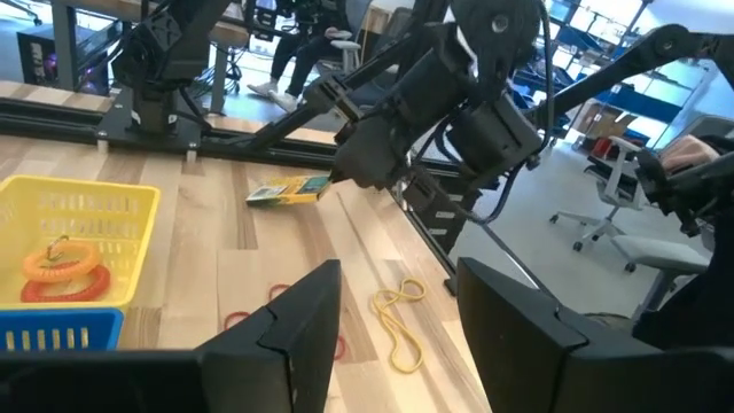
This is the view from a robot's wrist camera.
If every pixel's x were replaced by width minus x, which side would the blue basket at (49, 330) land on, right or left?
right
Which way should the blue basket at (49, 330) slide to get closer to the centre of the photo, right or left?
right
